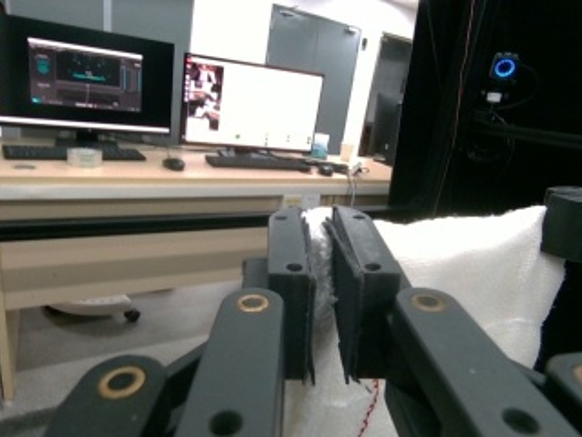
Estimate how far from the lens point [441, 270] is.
13.9 centimeters
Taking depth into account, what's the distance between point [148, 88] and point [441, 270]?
155.5 centimeters
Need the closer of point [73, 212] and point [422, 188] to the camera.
point [73, 212]
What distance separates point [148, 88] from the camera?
148.0 centimeters
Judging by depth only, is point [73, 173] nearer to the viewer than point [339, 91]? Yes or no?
yes
